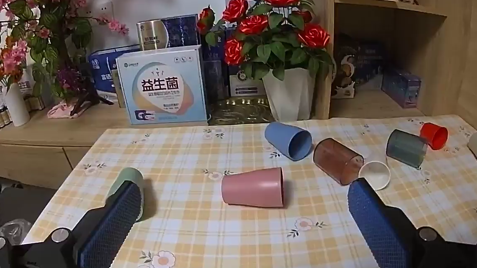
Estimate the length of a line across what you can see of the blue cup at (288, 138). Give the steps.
Physical span ~ 6.5 cm
Edge pixels: (283, 153), (293, 126)
Span in the image = sqrt((293 - 283)**2 + (153 - 126)**2) = 29 px
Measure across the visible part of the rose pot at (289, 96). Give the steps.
Physical span ~ 13.2 cm
Edge pixels: (267, 98), (313, 92)
Span in the image = sqrt((313 - 267)**2 + (98 - 92)**2) = 46 px
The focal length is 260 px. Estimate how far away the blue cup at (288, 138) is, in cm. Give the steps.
Distance from the camera = focal length * physical span / span in the image = 260 * 6.5 / 29 = 58.3 cm
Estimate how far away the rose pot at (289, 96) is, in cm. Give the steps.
Distance from the camera = focal length * physical span / span in the image = 260 * 13.2 / 46 = 74.6 cm
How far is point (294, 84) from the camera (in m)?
0.68
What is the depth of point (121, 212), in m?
0.09
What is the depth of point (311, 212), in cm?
41.7
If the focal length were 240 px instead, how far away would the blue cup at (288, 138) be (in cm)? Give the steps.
Distance from the camera = focal length * physical span / span in the image = 240 * 6.5 / 29 = 53.8 cm
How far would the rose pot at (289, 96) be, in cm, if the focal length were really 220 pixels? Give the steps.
Distance from the camera = focal length * physical span / span in the image = 220 * 13.2 / 46 = 63.1 cm
